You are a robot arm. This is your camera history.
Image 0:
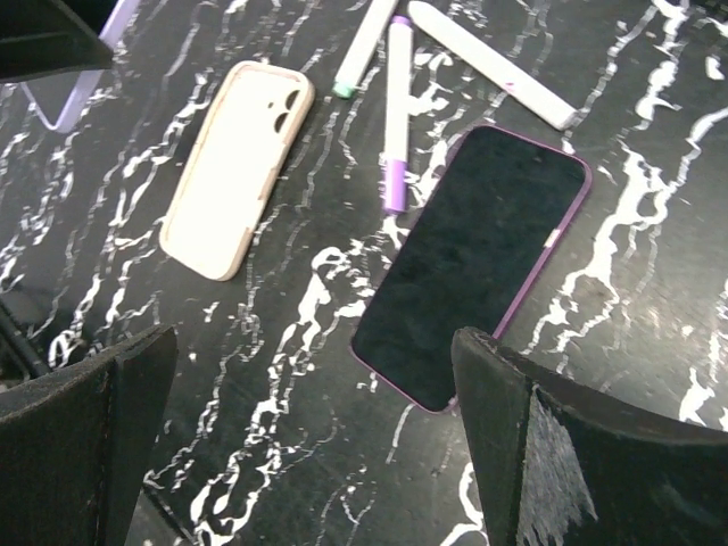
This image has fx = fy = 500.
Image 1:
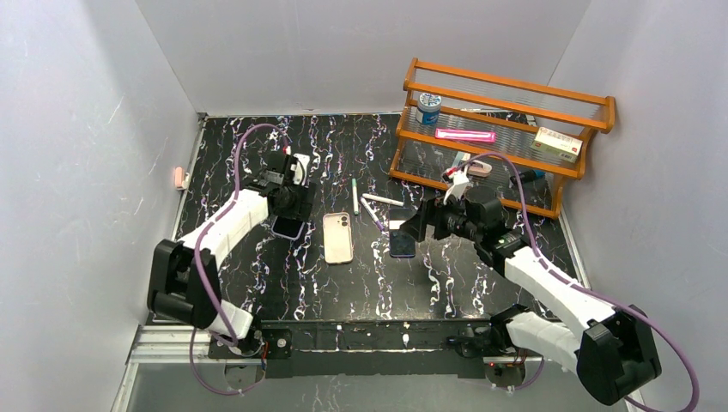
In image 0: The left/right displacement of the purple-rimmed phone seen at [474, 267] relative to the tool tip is 8.0 cm to the right.
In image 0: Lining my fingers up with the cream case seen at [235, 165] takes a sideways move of 6.2 cm to the left.
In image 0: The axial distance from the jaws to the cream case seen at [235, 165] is 20.5 cm.
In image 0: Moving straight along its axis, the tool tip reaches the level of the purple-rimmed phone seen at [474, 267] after 8.4 cm.
